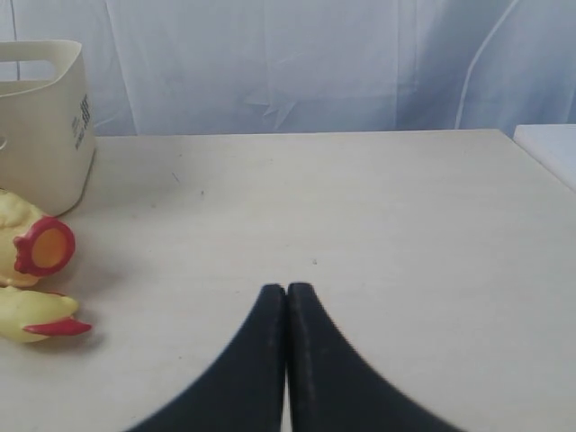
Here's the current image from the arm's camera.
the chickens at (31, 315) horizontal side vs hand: left
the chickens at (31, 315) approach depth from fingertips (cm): 18
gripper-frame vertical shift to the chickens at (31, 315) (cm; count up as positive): -12
